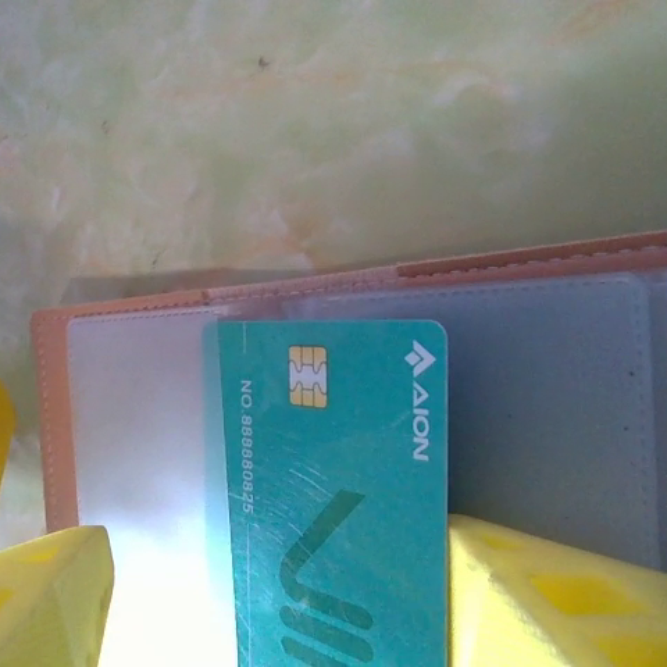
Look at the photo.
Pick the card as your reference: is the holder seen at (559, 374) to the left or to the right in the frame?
right

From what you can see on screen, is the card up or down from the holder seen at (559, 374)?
down

